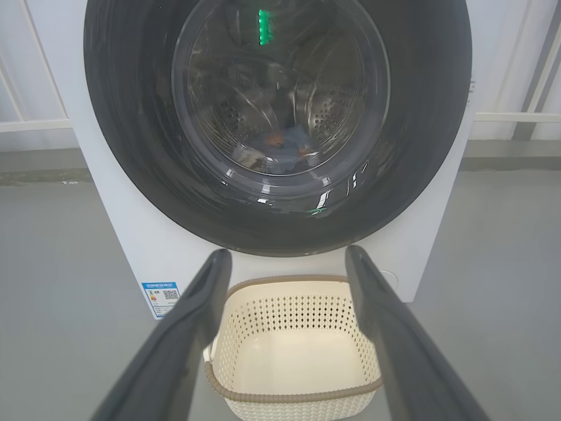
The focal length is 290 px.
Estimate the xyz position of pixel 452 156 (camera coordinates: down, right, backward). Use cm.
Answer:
(-8.5, 27.6, -43.8)

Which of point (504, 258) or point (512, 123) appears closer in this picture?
point (504, 258)

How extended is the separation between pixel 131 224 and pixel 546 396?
773 mm

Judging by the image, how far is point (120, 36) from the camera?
1.038 ft

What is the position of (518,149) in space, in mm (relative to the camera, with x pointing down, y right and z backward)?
(-288, 1138, -1272)

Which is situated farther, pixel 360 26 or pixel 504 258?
pixel 504 258

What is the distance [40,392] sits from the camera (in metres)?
0.523

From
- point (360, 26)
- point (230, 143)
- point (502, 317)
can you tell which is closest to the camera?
point (360, 26)

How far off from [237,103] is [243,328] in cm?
41.9

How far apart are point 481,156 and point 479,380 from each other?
1.080 m

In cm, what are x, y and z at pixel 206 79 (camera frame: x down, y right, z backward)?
(-17.8, -10.0, -38.9)

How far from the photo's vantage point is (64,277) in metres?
0.740

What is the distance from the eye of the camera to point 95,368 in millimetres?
560

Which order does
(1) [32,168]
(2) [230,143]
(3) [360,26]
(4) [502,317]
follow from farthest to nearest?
(1) [32,168], (4) [502,317], (2) [230,143], (3) [360,26]

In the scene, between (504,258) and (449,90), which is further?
(504,258)

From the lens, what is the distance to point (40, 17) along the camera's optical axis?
1.034 feet

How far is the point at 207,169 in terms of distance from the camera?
436 mm

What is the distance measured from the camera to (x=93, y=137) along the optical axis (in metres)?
0.400

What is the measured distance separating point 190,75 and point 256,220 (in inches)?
8.82

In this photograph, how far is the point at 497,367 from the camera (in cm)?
51.0

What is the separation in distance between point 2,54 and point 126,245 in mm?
986

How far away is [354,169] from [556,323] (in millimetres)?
591

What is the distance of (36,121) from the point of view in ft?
3.489
